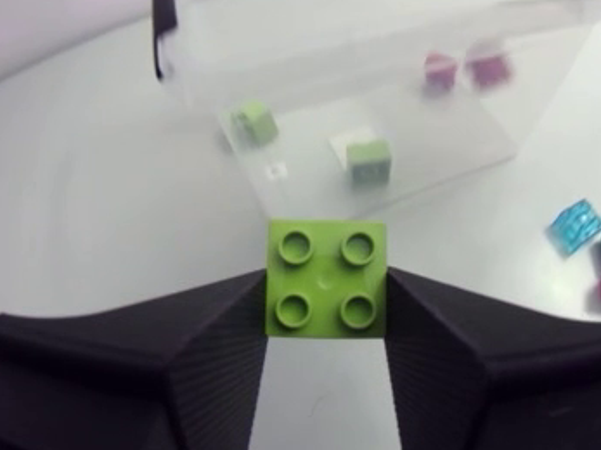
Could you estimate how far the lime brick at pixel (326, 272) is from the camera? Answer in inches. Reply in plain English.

The lime brick at pixel (326, 272) is at a depth of 4.1 in.

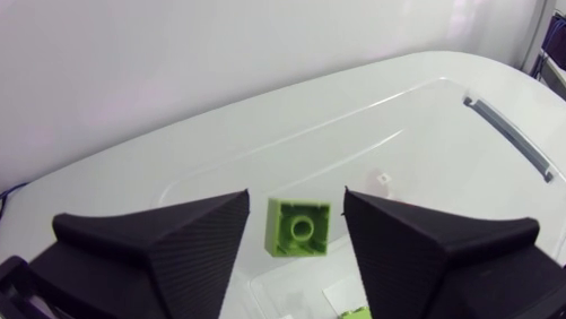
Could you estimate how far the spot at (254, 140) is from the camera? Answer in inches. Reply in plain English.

The spot at (254, 140) is at a depth of 16.1 in.

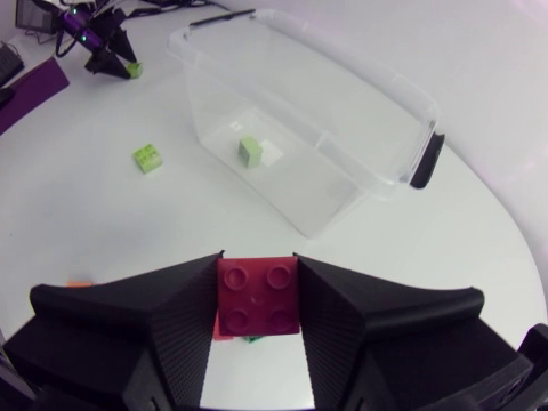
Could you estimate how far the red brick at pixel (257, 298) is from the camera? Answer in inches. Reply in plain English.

The red brick at pixel (257, 298) is at a depth of 3.7 in.

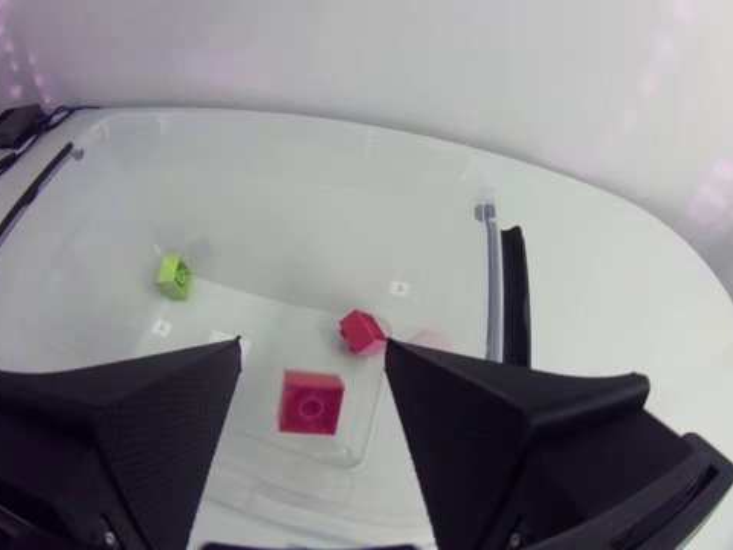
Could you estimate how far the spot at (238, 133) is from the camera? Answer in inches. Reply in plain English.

The spot at (238, 133) is at a depth of 7.5 in.

